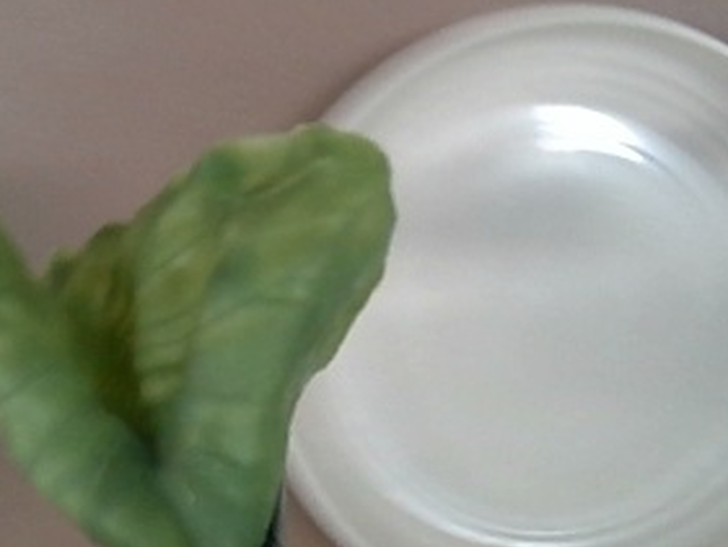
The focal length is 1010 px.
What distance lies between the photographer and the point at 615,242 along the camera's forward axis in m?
0.338

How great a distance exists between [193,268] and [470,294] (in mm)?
209

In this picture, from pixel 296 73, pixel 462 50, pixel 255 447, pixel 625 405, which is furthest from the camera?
pixel 625 405

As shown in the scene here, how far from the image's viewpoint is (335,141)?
0.136 meters

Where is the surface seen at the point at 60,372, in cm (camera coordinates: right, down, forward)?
(-3.9, 1.3, 12.9)

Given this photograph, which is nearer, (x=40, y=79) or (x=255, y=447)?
(x=255, y=447)

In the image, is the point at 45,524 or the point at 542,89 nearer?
the point at 542,89

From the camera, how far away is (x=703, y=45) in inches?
12.11

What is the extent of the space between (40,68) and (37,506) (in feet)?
0.489

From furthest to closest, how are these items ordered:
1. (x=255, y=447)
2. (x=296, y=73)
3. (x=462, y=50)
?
1. (x=296, y=73)
2. (x=462, y=50)
3. (x=255, y=447)

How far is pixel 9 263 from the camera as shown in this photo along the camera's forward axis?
0.133m

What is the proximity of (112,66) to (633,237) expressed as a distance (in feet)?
0.592

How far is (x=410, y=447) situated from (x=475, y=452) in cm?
2.2

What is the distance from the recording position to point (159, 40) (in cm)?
31.9

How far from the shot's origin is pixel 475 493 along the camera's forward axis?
34.3 centimetres

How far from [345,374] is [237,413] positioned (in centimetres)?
20.4

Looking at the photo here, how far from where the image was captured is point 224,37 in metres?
0.321

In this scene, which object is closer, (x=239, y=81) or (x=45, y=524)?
(x=239, y=81)

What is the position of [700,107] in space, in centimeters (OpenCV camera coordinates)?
(10.7, -5.3, 32.5)

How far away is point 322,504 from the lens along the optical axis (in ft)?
1.066

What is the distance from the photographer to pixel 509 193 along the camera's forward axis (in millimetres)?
332

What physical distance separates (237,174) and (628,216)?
0.226 meters

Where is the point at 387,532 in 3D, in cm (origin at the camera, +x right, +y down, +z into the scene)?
(0.7, 8.2, 33.2)
